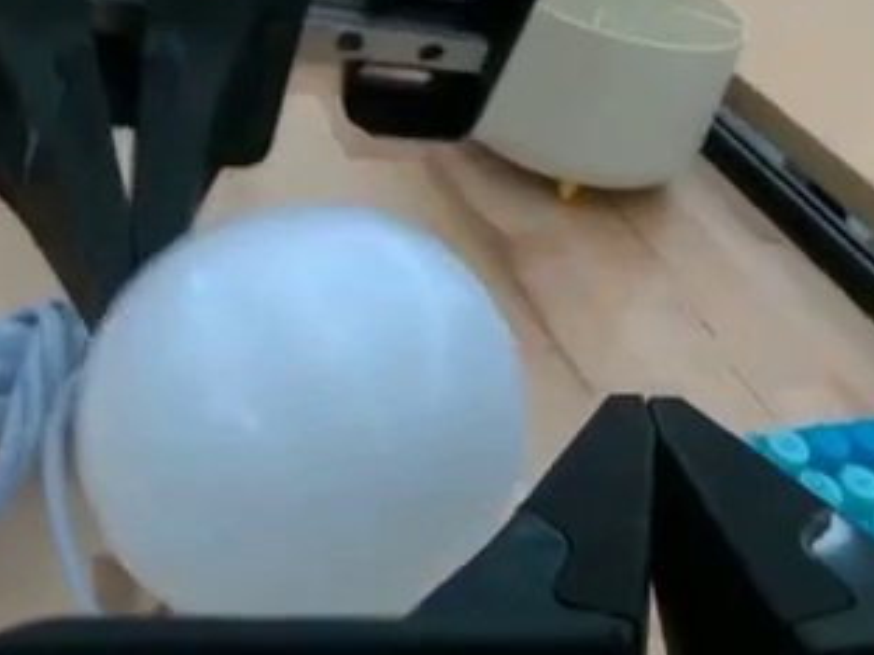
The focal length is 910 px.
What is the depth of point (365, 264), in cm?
11.0
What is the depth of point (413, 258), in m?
0.114
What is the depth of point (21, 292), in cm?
31.2
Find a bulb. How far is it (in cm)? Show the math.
Pixel: (303, 435)
Opposite edges: (79, 411), (525, 411)
Size in the image = 525 - 79 = 446 px
Actual size: about 5.3 cm
Depth = focal length * actual size / size in the image = 910 * 5.3 / 446 = 10.8 cm
